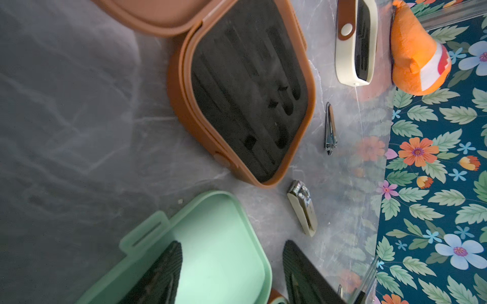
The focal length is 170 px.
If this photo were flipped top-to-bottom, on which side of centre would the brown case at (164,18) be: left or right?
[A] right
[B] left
B
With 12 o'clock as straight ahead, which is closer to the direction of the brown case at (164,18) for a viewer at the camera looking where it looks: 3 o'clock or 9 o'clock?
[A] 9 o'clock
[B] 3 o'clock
A
